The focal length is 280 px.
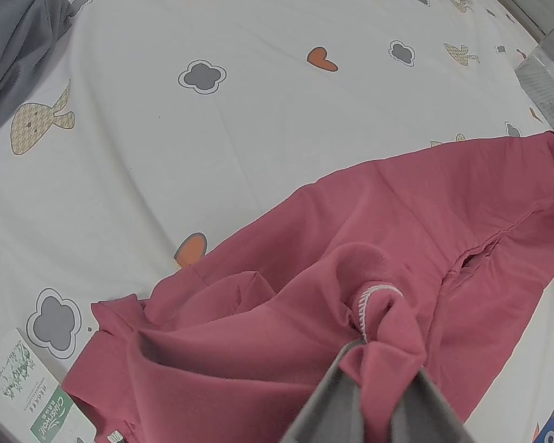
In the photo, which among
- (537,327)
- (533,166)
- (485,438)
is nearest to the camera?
(485,438)

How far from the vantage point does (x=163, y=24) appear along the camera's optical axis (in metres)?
0.289

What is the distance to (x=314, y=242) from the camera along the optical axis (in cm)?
20.1

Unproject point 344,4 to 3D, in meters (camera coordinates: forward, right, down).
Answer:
(0.364, 0.083, -0.343)

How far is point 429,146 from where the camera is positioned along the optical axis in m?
0.286

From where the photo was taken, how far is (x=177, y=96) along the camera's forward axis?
26.1 cm

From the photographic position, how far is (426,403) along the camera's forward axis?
57 mm

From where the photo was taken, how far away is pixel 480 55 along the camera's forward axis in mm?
394

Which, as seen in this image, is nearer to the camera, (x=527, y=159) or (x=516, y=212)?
(x=516, y=212)

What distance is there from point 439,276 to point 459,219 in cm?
6.2

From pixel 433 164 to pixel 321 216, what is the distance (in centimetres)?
13.0

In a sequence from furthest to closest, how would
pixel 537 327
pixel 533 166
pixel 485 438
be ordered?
pixel 533 166 > pixel 537 327 > pixel 485 438

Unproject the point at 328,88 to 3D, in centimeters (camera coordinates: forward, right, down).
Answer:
(29.2, 5.1, -14.8)

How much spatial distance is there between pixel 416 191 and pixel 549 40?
1.594 feet

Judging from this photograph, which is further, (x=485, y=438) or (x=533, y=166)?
(x=533, y=166)

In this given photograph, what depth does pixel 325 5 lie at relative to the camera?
0.354 metres

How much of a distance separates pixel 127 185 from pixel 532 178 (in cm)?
43.0

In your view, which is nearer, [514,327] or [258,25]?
[514,327]

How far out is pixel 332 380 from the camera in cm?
7.2

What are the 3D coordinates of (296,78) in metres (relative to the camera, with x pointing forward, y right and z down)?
(0.290, 0.014, -0.156)

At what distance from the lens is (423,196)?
22.2 cm

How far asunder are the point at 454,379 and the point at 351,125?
259mm

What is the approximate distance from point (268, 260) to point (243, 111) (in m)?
0.151
